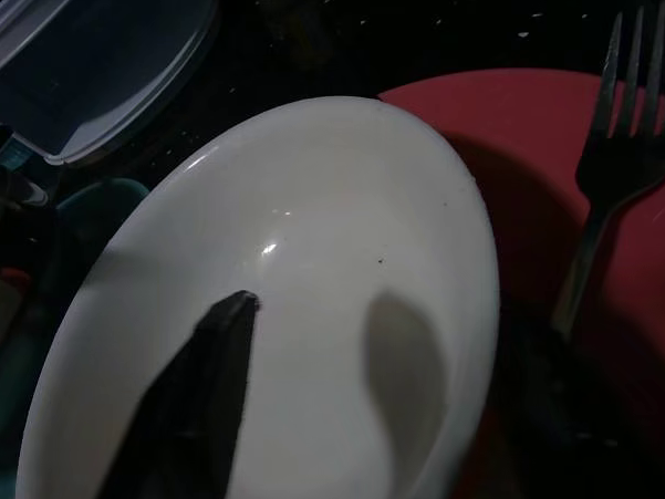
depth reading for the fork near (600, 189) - 12.2cm.
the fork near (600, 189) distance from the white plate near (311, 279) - 9.9cm.
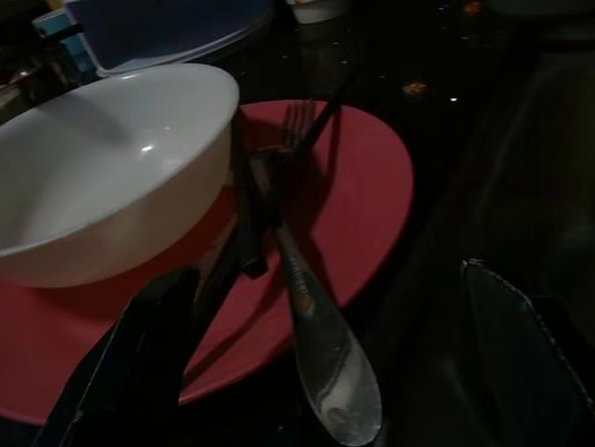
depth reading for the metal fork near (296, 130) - 25.3cm.
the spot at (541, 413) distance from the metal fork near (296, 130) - 19.7cm.
